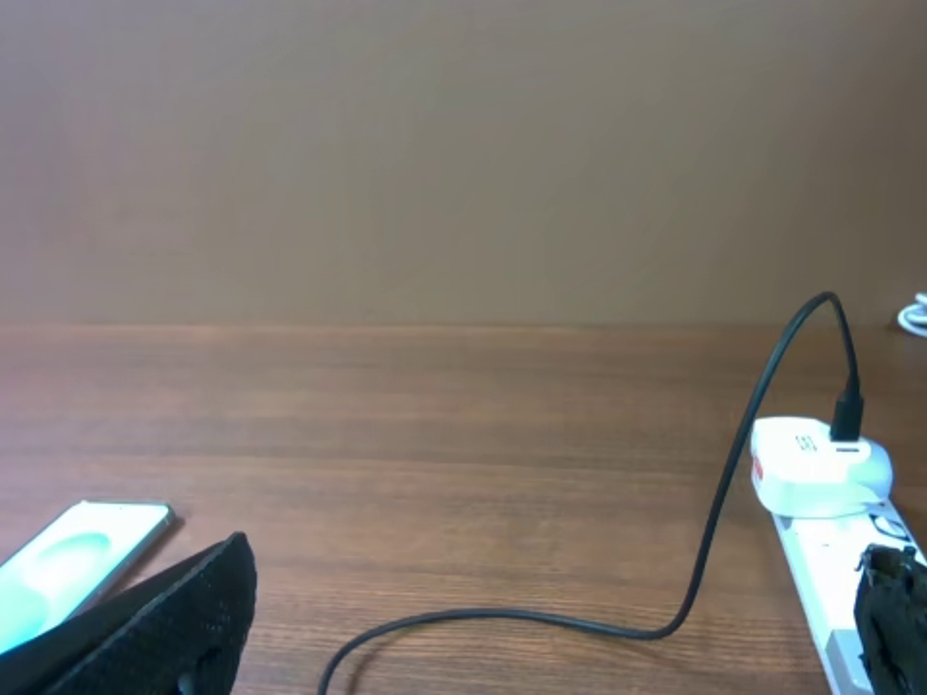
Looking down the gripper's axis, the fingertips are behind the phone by 18.9 cm.
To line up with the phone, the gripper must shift left.
